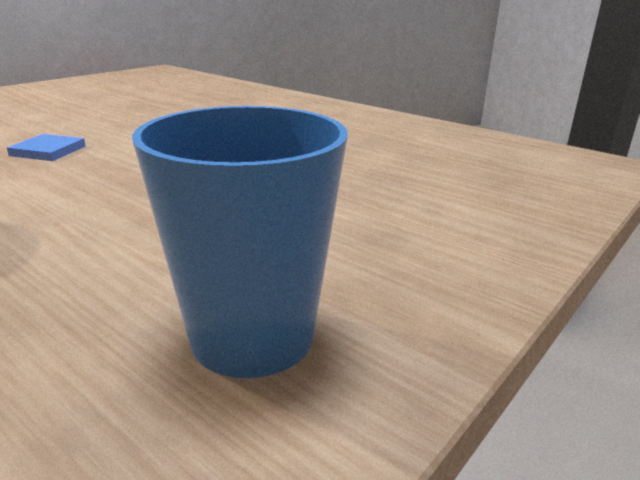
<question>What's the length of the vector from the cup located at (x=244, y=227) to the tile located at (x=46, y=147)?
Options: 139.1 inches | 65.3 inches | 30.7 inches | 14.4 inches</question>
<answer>14.4 inches</answer>
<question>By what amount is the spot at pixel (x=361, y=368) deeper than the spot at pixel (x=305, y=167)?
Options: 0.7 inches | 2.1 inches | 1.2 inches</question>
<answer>2.1 inches</answer>
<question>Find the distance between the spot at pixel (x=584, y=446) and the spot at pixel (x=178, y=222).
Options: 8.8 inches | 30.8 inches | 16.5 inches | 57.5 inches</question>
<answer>57.5 inches</answer>
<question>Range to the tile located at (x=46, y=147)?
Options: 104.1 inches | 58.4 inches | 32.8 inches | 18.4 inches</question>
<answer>18.4 inches</answer>
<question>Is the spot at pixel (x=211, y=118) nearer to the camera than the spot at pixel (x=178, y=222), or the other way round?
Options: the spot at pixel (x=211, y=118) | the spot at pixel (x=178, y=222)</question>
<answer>the spot at pixel (x=178, y=222)</answer>
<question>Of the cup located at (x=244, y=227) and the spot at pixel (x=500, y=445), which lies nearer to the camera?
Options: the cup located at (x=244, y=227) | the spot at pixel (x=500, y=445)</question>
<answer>the cup located at (x=244, y=227)</answer>
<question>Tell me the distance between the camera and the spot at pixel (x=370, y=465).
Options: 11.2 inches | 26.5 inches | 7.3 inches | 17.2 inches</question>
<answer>7.3 inches</answer>
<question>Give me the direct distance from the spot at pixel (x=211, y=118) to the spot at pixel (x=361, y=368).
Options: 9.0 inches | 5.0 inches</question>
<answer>5.0 inches</answer>
